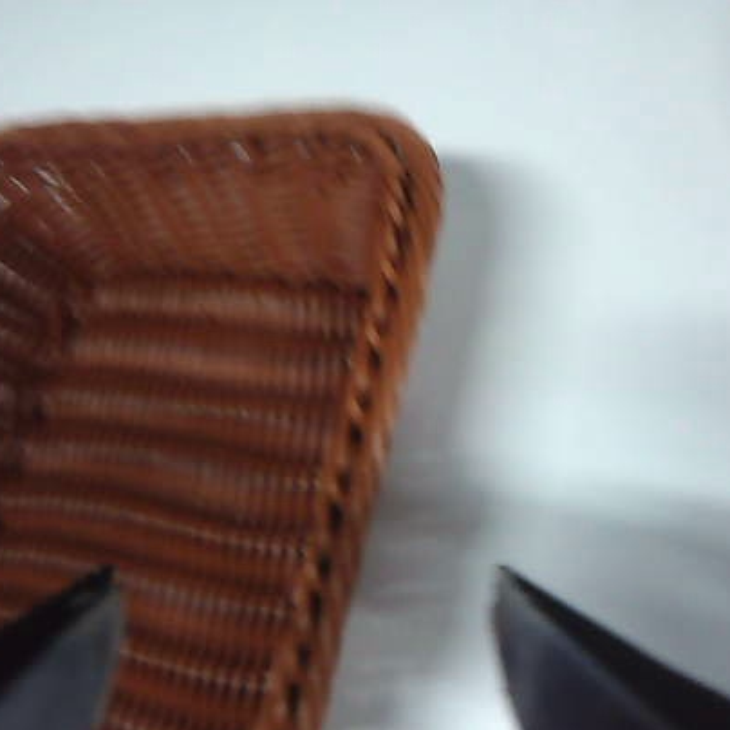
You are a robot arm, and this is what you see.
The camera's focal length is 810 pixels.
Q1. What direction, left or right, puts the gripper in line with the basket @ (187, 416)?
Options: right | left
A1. left

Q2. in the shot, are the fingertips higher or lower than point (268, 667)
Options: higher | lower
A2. higher

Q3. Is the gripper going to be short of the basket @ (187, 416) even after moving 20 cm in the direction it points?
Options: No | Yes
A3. No

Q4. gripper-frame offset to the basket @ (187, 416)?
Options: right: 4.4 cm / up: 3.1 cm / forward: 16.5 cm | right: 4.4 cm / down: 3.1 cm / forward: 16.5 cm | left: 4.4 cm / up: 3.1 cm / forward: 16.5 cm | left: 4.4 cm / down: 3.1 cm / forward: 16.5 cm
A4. left: 4.4 cm / down: 3.1 cm / forward: 16.5 cm

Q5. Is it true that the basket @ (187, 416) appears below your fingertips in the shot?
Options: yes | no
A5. no

